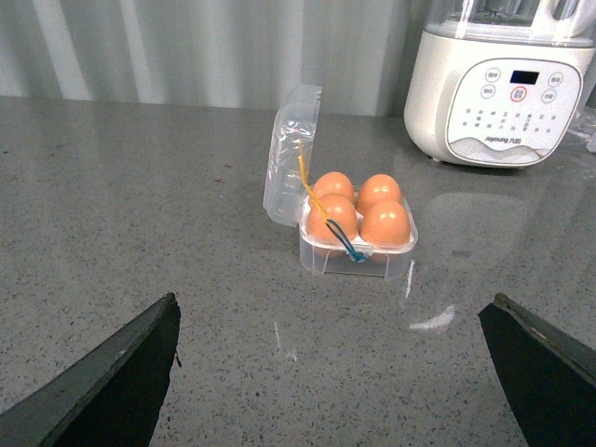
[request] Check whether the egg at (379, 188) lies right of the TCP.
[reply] yes
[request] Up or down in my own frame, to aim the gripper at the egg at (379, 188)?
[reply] down
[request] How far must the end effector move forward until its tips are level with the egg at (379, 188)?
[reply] 22.6cm
